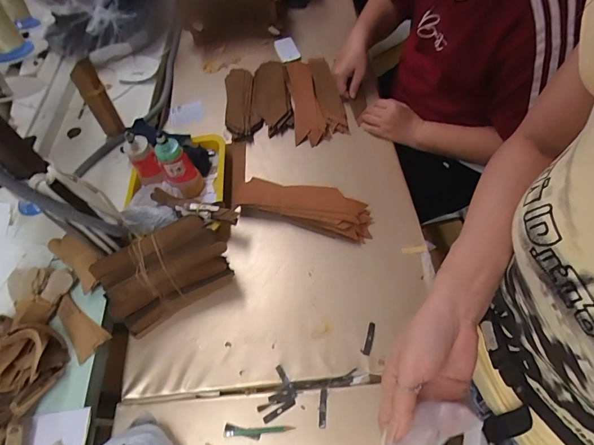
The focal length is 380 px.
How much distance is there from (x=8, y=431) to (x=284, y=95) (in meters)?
0.803

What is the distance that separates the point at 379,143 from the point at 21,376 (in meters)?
0.755

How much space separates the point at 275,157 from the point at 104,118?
0.375m

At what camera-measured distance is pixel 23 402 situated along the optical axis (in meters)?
0.527

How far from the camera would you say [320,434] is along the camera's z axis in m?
0.535

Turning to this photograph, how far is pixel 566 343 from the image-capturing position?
25.6 cm

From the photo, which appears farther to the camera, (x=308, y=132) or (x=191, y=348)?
(x=308, y=132)

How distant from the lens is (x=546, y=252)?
0.797 ft

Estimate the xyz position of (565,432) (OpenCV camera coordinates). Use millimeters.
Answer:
(254, 199, 356)

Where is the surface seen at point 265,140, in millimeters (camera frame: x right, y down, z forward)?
(-71, -187, 853)

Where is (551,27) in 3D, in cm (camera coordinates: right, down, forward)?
(36.8, -28.2, 54.3)

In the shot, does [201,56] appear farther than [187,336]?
Yes

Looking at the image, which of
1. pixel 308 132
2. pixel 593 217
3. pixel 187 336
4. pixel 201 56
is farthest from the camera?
pixel 201 56

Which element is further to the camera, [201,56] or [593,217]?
[201,56]

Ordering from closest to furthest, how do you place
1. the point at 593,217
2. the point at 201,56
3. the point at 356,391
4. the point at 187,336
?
the point at 593,217 < the point at 356,391 < the point at 187,336 < the point at 201,56

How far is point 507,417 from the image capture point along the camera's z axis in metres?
0.390

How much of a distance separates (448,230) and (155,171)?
39.72 inches

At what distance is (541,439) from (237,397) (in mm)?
393

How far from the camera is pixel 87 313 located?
63.6 centimetres

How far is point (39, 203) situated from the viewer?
49.1cm

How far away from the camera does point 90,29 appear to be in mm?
912

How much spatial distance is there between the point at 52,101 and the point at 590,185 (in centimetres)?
104.9

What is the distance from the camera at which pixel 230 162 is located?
2.748 feet
